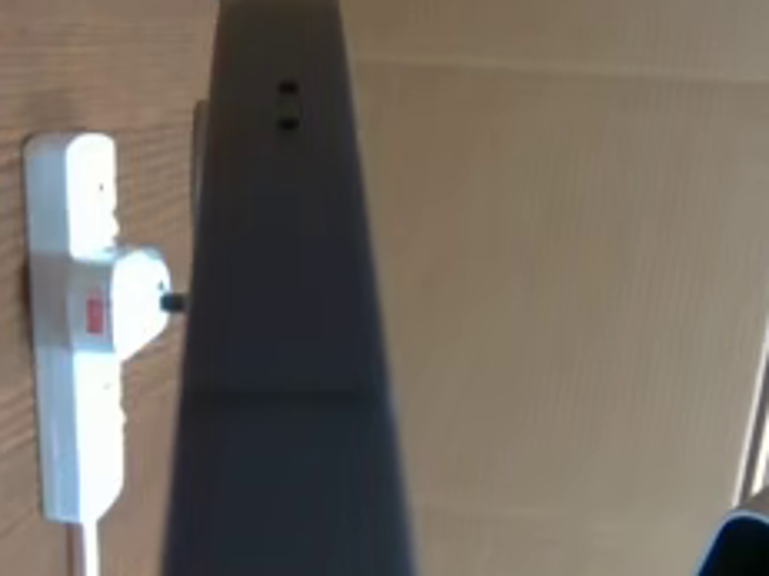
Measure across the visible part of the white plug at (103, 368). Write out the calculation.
Physical size ≈ 20.1 cm
Edge pixels: (92, 135), (110, 504)
Apparent size = √((110 − 92)² + (504 − 135)²) = 369 px
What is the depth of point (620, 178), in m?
0.851
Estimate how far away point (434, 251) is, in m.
0.903
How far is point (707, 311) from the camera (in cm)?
86.5
